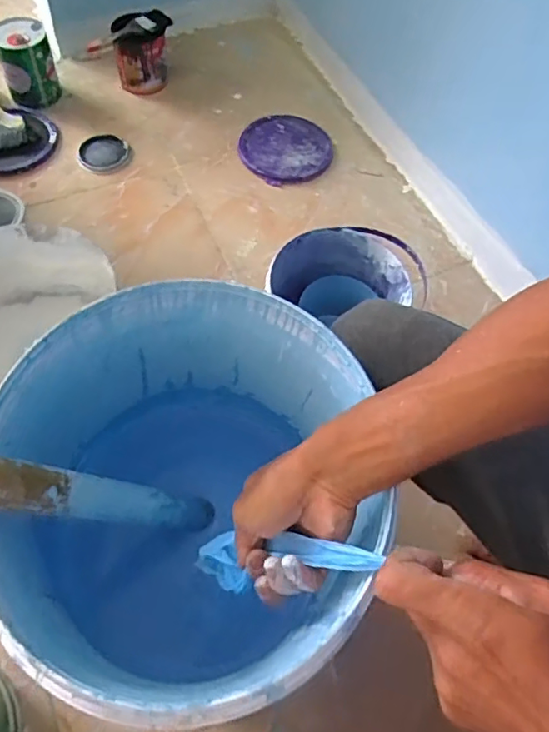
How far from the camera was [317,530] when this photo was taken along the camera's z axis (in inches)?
16.53

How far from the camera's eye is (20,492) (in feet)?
1.303

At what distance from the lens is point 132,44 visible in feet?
3.286

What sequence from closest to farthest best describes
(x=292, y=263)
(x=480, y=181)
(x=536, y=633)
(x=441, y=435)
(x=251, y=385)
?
(x=536, y=633) → (x=441, y=435) → (x=251, y=385) → (x=292, y=263) → (x=480, y=181)

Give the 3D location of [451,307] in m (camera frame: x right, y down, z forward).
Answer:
(0.290, -0.100, 0.931)

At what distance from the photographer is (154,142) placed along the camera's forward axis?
1.028 meters

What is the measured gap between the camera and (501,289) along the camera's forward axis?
0.940 m

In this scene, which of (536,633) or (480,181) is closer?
(536,633)

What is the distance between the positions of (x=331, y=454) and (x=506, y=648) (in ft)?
0.492

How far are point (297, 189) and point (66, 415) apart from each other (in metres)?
0.647

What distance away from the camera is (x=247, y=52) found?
116.1cm

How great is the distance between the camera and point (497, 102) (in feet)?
2.700

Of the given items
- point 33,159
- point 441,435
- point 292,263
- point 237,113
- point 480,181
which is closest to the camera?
point 441,435

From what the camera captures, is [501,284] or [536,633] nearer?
[536,633]

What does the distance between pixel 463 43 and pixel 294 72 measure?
0.482 metres

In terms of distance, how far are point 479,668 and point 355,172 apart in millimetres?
903

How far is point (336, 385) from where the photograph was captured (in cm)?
50.9

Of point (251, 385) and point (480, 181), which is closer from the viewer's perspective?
point (251, 385)

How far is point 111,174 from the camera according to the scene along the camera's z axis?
3.276 feet

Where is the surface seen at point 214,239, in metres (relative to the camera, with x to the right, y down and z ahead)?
(-0.104, -0.222, 0.956)

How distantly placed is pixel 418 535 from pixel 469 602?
0.504 m

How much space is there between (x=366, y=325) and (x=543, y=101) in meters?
0.523

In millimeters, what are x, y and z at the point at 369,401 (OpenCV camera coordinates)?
(67, 23, 408)
